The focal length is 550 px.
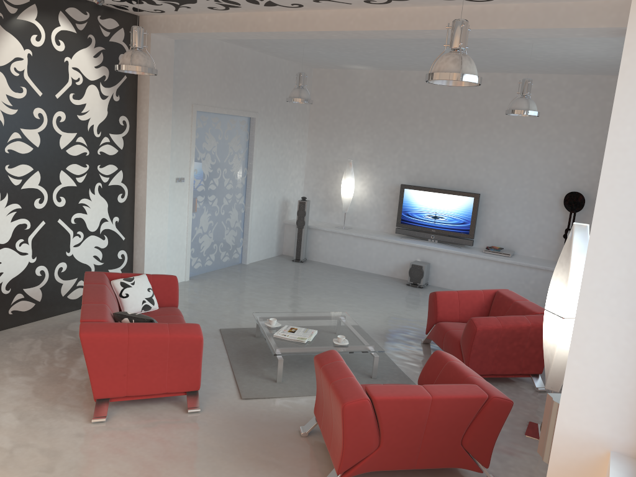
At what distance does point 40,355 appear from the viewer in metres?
5.24

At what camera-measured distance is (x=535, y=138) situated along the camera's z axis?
8.66m

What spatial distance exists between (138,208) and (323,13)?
3366 mm

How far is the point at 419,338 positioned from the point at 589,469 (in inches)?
176

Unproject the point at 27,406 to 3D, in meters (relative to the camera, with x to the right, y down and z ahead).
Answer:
(-2.28, 1.32, 4.32)

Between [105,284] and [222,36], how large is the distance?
10.2ft

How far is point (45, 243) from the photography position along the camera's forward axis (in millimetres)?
6023

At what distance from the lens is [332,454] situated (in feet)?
12.1

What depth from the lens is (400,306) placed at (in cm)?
781

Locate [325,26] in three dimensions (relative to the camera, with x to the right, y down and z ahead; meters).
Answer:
(0.08, -2.11, 5.48)

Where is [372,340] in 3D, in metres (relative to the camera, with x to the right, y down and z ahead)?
(0.56, 1.03, 5.57)

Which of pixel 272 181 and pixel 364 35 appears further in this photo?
pixel 272 181

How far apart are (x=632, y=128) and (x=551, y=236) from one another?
728 centimetres

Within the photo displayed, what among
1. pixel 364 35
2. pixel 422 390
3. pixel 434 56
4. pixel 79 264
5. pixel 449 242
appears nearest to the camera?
pixel 422 390

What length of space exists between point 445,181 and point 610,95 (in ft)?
9.01

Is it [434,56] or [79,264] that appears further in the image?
[434,56]

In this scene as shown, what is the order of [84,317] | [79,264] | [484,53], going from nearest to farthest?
[84,317]
[79,264]
[484,53]

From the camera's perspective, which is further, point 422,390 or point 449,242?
point 449,242

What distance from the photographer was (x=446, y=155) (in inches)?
368

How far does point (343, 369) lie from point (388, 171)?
257 inches

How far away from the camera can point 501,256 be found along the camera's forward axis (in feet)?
28.6

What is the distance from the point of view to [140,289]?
18.1 feet

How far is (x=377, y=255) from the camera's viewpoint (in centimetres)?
954
